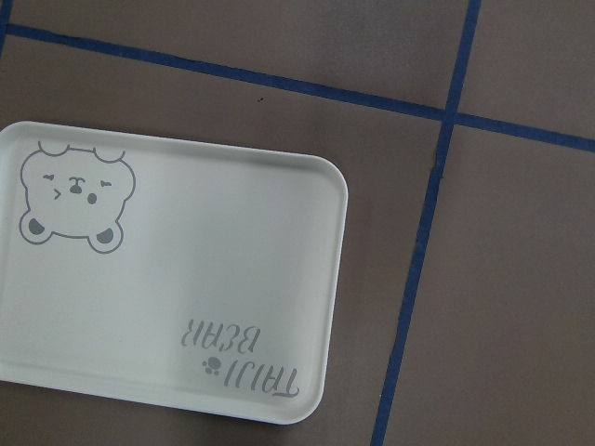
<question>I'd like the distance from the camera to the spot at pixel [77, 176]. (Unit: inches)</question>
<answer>About 14.7 inches.</answer>
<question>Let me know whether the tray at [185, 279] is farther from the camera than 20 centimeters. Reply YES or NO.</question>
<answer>YES.</answer>
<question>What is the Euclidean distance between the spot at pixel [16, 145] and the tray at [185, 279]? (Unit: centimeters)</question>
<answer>About 18.9 centimeters.</answer>
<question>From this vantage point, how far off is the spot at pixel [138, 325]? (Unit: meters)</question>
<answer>About 0.370 meters.</answer>
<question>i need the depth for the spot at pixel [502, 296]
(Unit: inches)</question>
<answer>About 14.1 inches.</answer>
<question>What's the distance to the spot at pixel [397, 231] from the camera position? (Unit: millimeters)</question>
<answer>About 362 millimeters.</answer>
